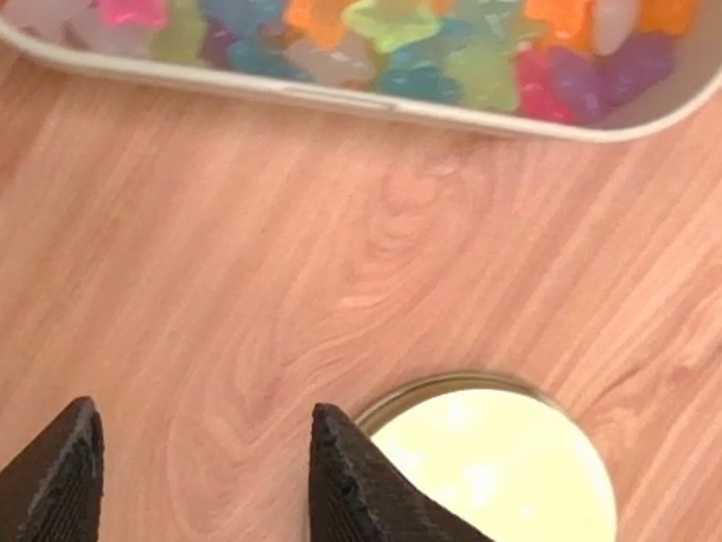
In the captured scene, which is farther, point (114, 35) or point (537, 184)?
point (537, 184)

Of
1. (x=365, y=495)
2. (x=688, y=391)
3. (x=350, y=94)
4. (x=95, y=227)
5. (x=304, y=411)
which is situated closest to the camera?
(x=365, y=495)

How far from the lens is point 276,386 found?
0.284 m

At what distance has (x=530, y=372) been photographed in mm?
303

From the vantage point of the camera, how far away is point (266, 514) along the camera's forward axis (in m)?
0.287

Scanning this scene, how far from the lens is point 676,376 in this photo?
0.316 meters

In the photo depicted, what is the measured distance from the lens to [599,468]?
11.75 inches

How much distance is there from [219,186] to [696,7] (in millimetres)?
126

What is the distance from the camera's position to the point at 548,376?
11.99 inches

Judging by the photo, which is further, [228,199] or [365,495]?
[228,199]

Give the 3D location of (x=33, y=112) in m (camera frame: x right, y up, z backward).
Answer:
(-0.082, 0.040, -0.259)

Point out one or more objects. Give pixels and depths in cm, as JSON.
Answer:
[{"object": "gold lid", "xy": [496, 477], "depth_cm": 29.1}]

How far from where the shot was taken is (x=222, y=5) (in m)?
0.249

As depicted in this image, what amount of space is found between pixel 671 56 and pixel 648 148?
0.033m

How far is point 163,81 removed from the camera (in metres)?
0.246

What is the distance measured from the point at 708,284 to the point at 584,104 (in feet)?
0.238

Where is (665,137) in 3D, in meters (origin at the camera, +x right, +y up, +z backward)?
(0.082, 0.036, -0.306)

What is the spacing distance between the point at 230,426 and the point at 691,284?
135 mm
